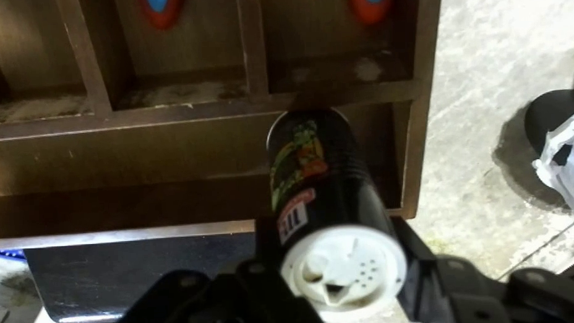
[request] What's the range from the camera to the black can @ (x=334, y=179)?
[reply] 5.9 inches
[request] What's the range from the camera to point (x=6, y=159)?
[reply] 9.4 inches
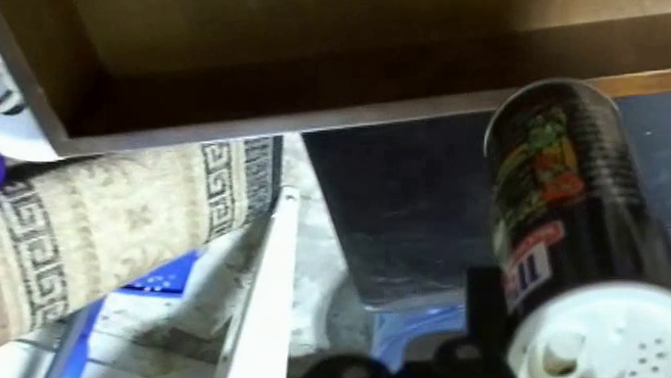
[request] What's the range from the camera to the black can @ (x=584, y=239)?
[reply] 5.4 inches
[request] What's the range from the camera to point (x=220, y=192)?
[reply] 41.2 inches
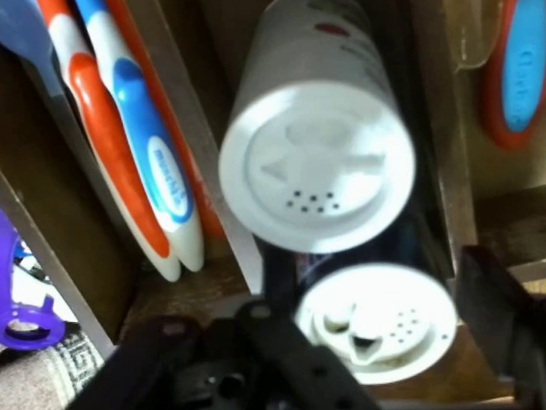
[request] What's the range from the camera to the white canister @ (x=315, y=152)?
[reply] 4.4 inches
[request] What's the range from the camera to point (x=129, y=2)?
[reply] 5.8 inches
